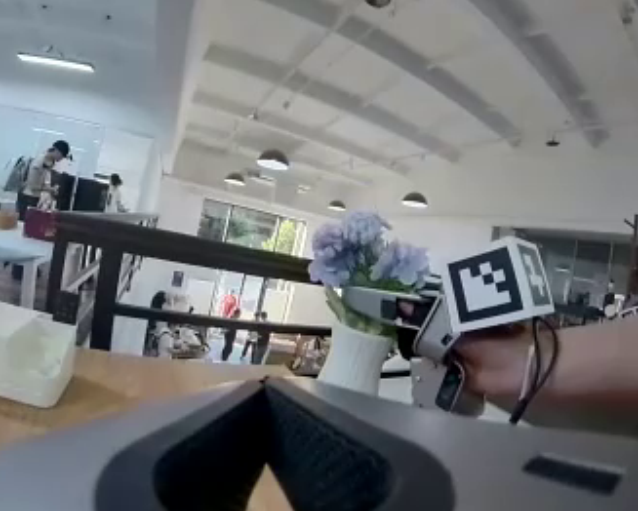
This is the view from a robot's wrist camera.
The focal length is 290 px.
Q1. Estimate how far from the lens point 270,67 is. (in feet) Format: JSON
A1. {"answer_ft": 13.5}

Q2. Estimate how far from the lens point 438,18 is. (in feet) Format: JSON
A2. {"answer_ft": 8.8}

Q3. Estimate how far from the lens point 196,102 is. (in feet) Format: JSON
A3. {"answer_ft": 16.3}

